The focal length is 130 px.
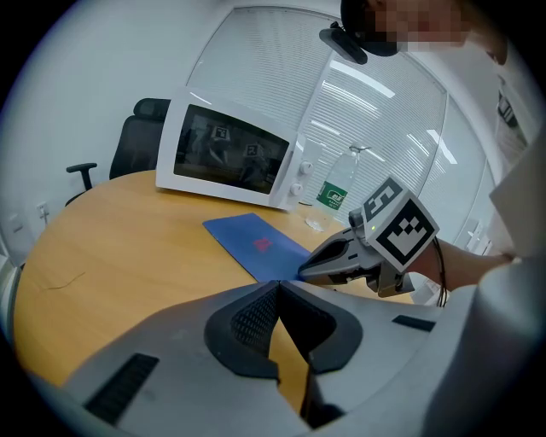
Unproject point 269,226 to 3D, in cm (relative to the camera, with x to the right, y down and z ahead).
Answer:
(-1.6, 2.2, 32.8)

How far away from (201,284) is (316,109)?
3.350 feet

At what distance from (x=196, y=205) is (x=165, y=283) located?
210mm

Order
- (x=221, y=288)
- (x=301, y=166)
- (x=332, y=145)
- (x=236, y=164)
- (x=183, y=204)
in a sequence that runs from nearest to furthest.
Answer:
1. (x=221, y=288)
2. (x=183, y=204)
3. (x=236, y=164)
4. (x=301, y=166)
5. (x=332, y=145)

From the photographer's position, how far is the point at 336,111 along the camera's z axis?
0.658m

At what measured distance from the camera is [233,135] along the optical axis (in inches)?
10.35

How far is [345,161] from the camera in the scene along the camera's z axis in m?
0.355

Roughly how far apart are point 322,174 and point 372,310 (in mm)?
890

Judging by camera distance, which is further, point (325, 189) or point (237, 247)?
point (325, 189)

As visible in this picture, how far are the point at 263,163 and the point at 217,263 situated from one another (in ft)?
0.888

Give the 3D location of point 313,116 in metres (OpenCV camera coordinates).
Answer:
(0.249, -0.664, 0.695)

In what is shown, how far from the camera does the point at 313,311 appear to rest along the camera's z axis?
0.064 m

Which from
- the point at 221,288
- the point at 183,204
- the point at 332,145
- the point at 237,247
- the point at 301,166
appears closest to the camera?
the point at 221,288

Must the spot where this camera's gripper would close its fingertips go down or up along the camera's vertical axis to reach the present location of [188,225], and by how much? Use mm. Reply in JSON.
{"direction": "up", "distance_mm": 39}

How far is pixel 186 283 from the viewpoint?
0.126 metres

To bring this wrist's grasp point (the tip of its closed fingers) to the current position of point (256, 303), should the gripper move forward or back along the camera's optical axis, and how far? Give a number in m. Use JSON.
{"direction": "back", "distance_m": 0.038}

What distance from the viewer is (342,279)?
6.23 inches

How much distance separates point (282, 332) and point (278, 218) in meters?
0.307

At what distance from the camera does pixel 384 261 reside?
0.115 m

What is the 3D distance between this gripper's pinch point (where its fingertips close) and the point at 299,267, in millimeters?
108

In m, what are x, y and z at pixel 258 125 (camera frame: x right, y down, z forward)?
(-0.041, -0.225, 0.270)

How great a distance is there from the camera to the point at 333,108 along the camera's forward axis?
654 millimetres

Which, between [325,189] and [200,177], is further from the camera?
[325,189]

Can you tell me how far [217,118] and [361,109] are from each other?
95.8 centimetres

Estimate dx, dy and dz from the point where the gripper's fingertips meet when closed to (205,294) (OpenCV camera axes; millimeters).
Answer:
(-89, 35, 15)

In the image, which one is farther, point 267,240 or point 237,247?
point 267,240

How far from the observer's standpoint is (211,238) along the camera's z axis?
0.211 metres
